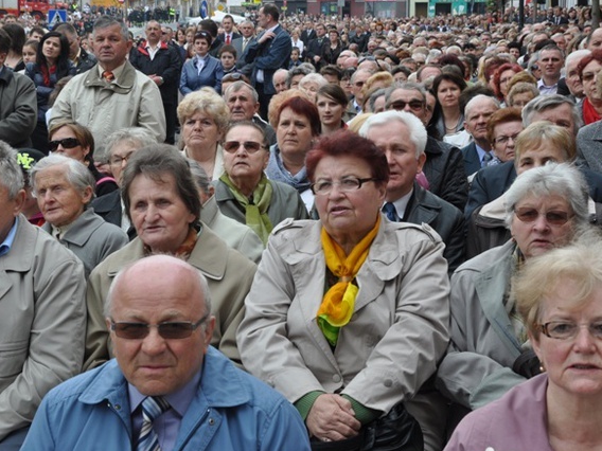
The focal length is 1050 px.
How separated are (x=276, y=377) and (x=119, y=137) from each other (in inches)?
126

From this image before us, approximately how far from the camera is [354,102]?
12.7 meters

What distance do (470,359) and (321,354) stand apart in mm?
619

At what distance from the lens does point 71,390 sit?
342 centimetres

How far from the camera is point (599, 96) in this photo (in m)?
7.73

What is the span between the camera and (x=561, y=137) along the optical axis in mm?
5683

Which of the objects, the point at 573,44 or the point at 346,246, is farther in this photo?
the point at 573,44

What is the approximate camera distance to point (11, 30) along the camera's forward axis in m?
11.8

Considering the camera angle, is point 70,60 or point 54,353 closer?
point 54,353

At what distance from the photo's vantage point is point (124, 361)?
3.34 meters

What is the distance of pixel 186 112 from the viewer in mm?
7572

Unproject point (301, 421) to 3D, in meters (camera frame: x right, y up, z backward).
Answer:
(0.00, -0.65, -3.48)

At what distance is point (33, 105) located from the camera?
28.3 ft

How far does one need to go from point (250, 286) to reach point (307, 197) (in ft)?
7.57

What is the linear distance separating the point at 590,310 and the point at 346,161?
5.51 feet

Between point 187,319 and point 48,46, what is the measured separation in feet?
29.2

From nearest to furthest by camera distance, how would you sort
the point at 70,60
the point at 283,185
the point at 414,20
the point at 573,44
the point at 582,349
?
the point at 582,349 < the point at 283,185 < the point at 70,60 < the point at 573,44 < the point at 414,20

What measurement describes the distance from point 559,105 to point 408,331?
2940 mm

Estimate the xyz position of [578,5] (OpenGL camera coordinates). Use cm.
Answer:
(902, 716, -3415)

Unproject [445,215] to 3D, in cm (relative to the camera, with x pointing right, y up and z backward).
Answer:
(78, 5, -568)

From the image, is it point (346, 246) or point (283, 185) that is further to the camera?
point (283, 185)

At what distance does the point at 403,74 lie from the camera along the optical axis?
41.0ft

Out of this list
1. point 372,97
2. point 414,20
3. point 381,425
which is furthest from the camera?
point 414,20
